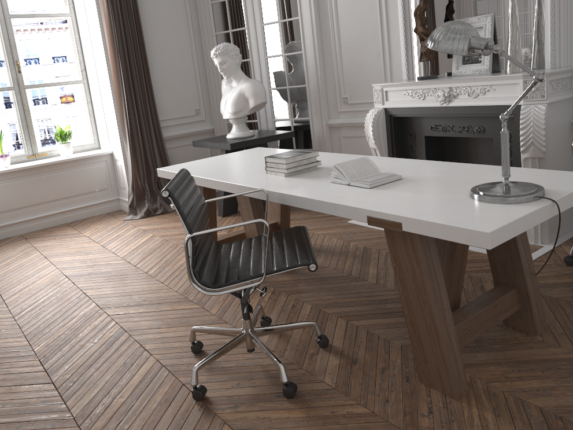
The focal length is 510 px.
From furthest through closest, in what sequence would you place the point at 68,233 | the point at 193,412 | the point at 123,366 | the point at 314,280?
the point at 68,233 > the point at 314,280 > the point at 123,366 > the point at 193,412

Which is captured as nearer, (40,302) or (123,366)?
(123,366)

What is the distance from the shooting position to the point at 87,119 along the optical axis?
5.99 metres

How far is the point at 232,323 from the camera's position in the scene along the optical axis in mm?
2887

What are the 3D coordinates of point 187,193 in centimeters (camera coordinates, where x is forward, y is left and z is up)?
(224, 43, 10)

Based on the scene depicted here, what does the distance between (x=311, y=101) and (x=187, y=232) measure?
11.0 feet

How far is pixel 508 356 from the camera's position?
2282mm

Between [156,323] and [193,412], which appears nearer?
[193,412]

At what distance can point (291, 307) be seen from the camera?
2.99 metres

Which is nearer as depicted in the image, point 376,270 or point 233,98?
point 376,270

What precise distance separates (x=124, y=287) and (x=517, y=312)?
249 cm

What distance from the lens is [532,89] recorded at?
10.6 feet

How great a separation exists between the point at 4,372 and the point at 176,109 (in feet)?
12.2

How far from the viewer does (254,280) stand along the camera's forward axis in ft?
6.96

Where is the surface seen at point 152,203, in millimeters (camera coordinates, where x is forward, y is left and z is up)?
(5529, 1441, 127)

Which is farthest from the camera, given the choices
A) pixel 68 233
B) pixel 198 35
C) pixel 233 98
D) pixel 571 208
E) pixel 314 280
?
pixel 198 35

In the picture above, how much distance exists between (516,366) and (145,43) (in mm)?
4787

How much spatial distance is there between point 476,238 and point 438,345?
22.3 inches

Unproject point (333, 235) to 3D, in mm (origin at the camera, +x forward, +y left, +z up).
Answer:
(4135, -381, -165)

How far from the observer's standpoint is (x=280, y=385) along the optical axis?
7.46ft

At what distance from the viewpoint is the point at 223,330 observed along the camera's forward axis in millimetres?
2499

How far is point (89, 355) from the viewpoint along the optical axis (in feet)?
8.95

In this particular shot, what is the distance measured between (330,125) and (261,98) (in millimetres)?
782
